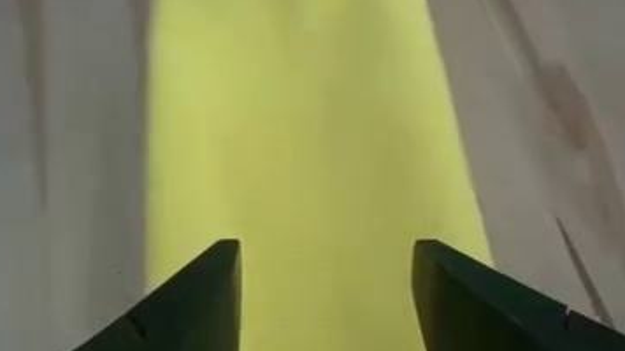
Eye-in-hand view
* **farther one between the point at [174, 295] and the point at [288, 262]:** point at [288, 262]
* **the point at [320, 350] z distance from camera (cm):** 18.0
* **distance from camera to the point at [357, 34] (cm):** 21.5
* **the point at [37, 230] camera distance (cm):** 21.9
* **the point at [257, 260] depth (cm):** 19.4
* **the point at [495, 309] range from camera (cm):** 7.8
